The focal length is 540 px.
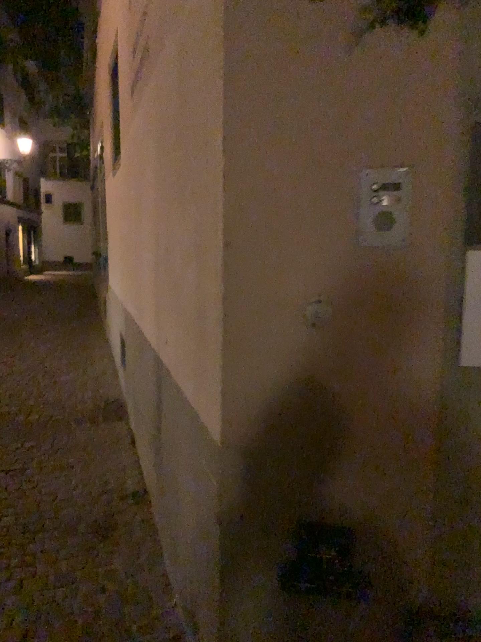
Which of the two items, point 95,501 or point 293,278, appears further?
point 95,501

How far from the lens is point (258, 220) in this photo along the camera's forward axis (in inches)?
52.4

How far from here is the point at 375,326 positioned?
51.7 inches

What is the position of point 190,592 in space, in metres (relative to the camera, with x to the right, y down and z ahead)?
(-0.18, 0.99, 1.92)

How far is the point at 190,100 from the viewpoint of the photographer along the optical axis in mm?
1660

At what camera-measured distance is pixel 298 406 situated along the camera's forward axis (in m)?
1.37

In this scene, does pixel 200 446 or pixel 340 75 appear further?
pixel 200 446

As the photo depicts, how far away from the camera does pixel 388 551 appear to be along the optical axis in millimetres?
1376

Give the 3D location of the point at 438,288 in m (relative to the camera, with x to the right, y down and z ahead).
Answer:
(0.47, -0.06, 1.27)

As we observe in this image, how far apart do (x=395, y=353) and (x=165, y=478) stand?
1376 mm

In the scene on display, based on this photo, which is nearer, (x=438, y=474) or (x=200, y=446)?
(x=438, y=474)

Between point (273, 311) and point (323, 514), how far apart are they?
0.54 meters

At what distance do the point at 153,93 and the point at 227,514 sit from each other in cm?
191

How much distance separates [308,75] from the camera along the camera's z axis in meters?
1.26

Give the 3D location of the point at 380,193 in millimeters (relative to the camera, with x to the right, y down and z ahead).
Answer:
(334, -285, 1269)

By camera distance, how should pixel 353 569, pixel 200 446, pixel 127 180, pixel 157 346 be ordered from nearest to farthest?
pixel 353 569
pixel 200 446
pixel 157 346
pixel 127 180

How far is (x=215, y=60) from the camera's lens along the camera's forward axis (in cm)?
136

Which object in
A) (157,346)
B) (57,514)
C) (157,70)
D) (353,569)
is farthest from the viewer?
(57,514)

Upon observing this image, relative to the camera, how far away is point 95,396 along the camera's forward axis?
16.0 feet

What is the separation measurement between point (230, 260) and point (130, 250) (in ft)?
7.86

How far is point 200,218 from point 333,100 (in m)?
0.49

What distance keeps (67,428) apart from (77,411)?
389 millimetres

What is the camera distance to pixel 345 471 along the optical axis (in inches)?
53.9
